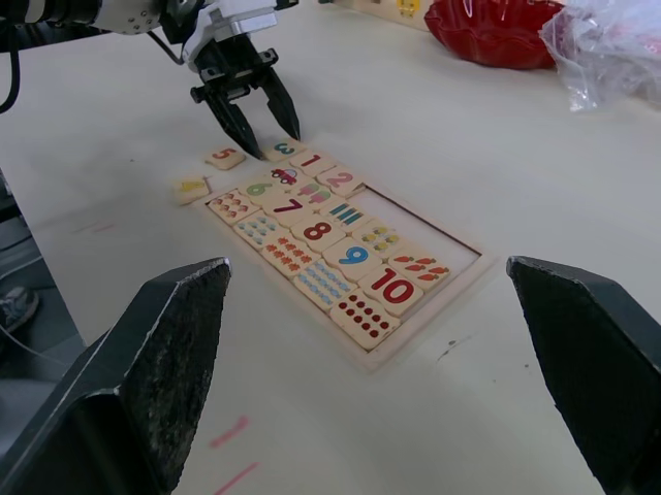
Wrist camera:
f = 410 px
Could you estimate how far the surface at (x=279, y=319) is from the camera in cm? Roughly is fine. Write numbers in words.
Answer:
Twenty-four centimetres.
Could you estimate how far the surface at (x=206, y=89) is from the camera in cm? Roughly is fine. Write numbers in words.
Answer:
Thirty-six centimetres.
Could you estimate how far the surface at (x=199, y=194) is from the camera in cm? Roughly is fine. Write numbers in words.
Answer:
Thirty-three centimetres.
Could you estimate how far the surface at (x=131, y=159) is from the camera in cm? Roughly is fine. Write numbers in words.
Answer:
Thirty-eight centimetres.
